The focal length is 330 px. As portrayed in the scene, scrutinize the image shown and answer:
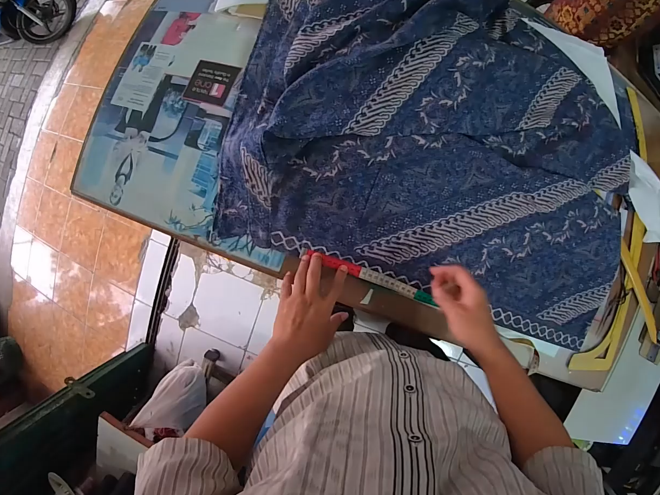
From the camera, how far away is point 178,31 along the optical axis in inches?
20.50

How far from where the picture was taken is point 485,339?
383 mm

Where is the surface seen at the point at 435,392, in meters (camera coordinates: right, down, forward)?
(0.118, 0.161, 0.335)

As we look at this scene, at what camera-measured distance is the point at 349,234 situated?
530 millimetres

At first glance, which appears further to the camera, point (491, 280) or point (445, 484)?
point (491, 280)

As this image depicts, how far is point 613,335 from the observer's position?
528mm

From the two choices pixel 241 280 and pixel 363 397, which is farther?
pixel 241 280

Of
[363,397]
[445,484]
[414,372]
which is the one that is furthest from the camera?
[414,372]

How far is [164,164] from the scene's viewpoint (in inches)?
21.18

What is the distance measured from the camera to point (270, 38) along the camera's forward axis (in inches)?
18.88

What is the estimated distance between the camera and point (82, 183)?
21.43 inches

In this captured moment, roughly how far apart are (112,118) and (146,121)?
0.10m

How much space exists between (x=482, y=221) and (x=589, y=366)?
1.424ft

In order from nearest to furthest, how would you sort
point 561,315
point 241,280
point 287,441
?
point 287,441, point 561,315, point 241,280

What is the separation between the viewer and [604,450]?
0.98 m

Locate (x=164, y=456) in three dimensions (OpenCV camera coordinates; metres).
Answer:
(-0.180, 0.218, 0.273)

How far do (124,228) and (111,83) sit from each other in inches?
42.74

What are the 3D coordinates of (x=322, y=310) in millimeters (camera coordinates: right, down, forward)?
(-11, 90, 477)

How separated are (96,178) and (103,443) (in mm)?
704

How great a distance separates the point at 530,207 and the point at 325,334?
0.42m

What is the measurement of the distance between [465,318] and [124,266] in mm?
1562

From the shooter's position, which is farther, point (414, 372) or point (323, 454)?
point (414, 372)

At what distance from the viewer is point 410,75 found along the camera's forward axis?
18.35 inches
